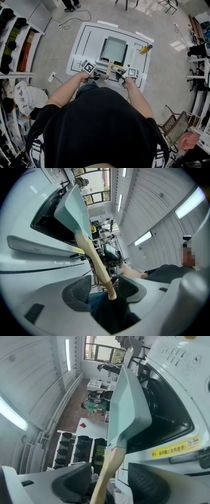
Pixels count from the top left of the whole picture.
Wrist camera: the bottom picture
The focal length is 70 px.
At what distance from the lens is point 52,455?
1.819 meters

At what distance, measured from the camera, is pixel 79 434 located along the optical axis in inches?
68.64

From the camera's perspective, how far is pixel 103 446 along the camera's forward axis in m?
1.758

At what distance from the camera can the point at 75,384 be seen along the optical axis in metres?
3.449

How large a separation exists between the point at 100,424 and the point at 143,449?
1.890m

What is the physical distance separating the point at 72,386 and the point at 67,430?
2.097 metres

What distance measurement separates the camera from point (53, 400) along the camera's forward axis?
8.044 ft

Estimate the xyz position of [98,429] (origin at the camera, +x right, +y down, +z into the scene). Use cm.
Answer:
(-16.9, 25.5, 192.0)

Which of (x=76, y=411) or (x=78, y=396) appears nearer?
(x=76, y=411)

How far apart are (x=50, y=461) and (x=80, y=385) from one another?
3.908 m

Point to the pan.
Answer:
(128, 404)

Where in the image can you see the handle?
[103,475]

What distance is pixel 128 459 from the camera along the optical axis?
16.5 cm

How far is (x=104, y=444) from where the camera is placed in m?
1.730

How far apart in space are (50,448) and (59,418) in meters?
1.150

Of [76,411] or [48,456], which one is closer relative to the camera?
[48,456]

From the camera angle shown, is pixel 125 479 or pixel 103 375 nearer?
pixel 125 479

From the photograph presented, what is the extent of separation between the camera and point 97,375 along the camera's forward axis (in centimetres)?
391.5

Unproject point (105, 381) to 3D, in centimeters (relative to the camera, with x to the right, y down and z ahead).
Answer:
(-1.8, -218.8, 378.2)
